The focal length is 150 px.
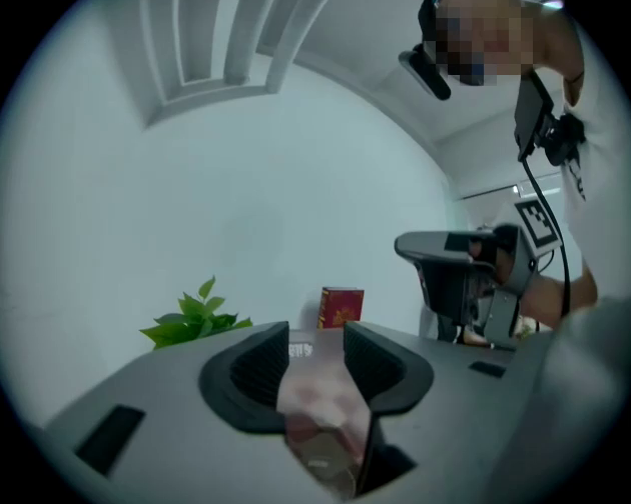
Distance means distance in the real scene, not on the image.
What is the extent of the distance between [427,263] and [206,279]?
0.540m

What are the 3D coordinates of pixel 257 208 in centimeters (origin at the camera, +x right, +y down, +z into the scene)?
(-20.0, -15.1, 49.4)

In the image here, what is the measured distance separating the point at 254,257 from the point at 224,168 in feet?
1.091

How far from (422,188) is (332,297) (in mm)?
1311

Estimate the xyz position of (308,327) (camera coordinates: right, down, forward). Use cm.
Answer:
(-2.6, 29.7, 55.5)

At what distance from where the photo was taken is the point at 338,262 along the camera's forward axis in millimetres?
633

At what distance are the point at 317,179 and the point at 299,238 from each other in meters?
0.275

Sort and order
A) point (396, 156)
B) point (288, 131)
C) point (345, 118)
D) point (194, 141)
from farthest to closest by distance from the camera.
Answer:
1. point (396, 156)
2. point (345, 118)
3. point (288, 131)
4. point (194, 141)

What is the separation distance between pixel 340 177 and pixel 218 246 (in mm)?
593

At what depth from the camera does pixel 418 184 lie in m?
1.088

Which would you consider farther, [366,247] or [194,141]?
[366,247]

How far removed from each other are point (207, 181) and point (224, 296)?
1.263 feet

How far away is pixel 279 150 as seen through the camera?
0.540m

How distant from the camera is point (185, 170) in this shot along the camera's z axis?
0.376 m

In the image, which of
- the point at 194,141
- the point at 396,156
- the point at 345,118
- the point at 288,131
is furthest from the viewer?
the point at 396,156

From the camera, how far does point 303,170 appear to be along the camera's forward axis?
586 mm

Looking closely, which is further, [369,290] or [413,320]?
[413,320]

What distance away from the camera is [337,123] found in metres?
0.701

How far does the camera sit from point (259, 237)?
1.620 feet

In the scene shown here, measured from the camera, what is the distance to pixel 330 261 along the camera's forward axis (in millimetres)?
615

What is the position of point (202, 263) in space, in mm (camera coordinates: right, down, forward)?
(-349, 36, 406)

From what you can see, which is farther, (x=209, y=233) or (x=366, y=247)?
(x=366, y=247)

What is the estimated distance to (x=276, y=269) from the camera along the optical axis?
1.693 ft
